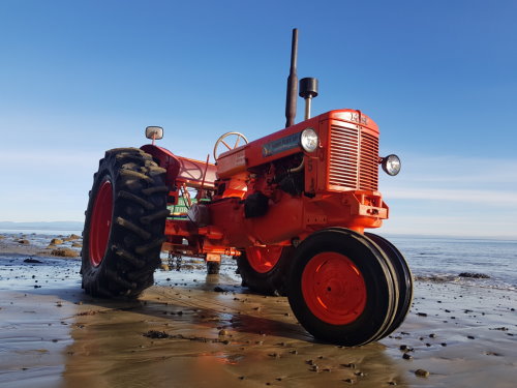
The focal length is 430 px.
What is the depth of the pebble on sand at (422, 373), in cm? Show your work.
Edge pixels: (414, 371), (429, 375)
Actual span ≈ 9.4 cm
Span in pixels = √((429 - 414)² + (375 - 371)²) = 16 px
Depth = focal length · actual span / span in pixels = 430 · 9.4 / 16 = 252.6 cm
